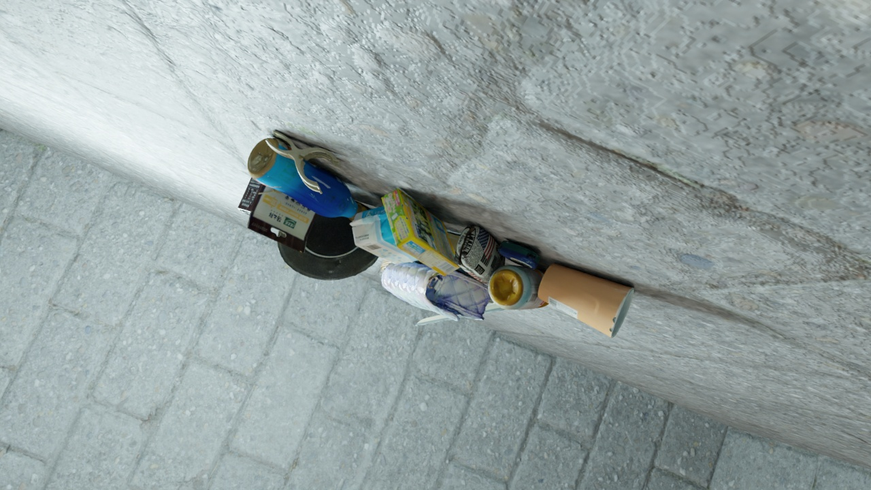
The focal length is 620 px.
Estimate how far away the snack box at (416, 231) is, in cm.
90.1
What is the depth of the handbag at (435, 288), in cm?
107.1
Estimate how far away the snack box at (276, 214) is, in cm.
96.4
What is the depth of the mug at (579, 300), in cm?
91.7
